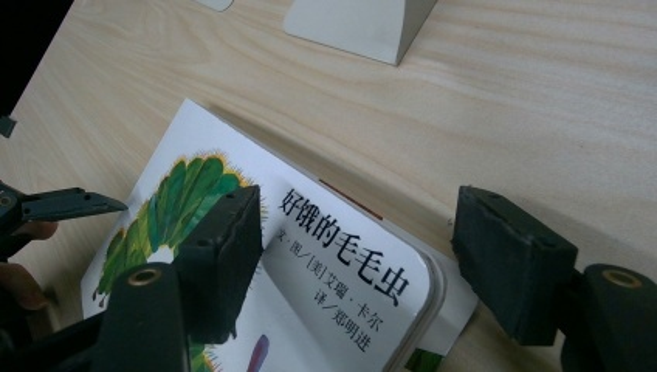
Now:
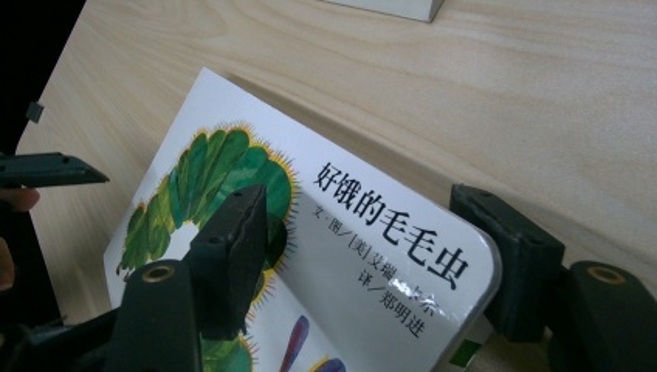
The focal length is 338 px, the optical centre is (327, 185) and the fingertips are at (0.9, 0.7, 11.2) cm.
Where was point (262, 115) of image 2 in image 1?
[236, 144]
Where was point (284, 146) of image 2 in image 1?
[254, 173]
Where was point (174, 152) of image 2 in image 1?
[155, 178]
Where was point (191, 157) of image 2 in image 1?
[170, 183]
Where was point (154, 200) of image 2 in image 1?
[133, 225]
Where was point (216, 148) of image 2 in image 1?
[193, 174]
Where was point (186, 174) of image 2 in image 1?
[165, 199]
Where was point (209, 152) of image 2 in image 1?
[187, 179]
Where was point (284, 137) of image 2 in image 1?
[254, 164]
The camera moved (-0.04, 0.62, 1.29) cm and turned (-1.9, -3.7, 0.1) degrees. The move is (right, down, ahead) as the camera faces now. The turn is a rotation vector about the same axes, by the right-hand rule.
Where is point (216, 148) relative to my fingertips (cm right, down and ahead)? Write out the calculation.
Match in image 1: (193, 174)
Lens distortion: small, but the shift is too small to rely on once the turn is undone
Estimated depth ~ 15.7 cm
Right of the camera = (x - centre x) * depth / focal length = (216 - 327) * 15.7 / 338 = -5.2 cm
Down from the camera = (y - centre y) * depth / focal length = (148 - 185) * 15.7 / 338 = -1.7 cm
Offset = (right, down, depth) - fingertips = (-5.2, -1.7, 15.7) - (0.9, 0.7, 11.2) = (-6.1, -2.4, 4.5) cm
Would the fingertips close on that exact spot? no
